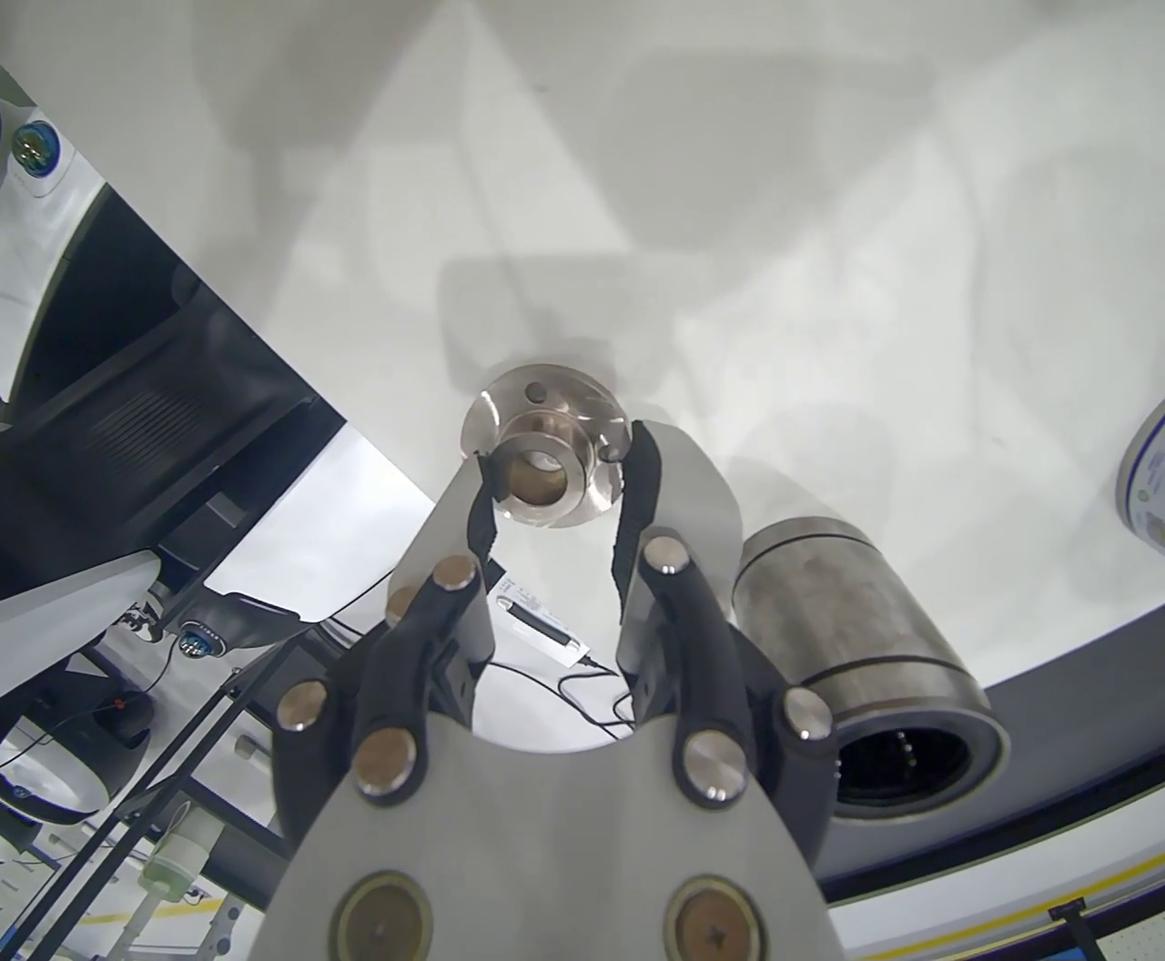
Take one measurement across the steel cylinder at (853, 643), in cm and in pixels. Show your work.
Actual size ≈ 8.5 cm
Edges: (791, 518), (937, 809)
Size in pixels = √((937 − 791)² + (809 − 518)²) = 326 px
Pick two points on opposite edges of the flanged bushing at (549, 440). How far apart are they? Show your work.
Actual size ≈ 5.2 cm
Edges: (503, 373), (600, 515)
Size in pixels = √((600 − 503)² + (515 − 373)²) = 172 px
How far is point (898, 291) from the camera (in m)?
0.110
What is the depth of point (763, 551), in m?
0.142
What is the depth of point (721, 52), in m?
0.095
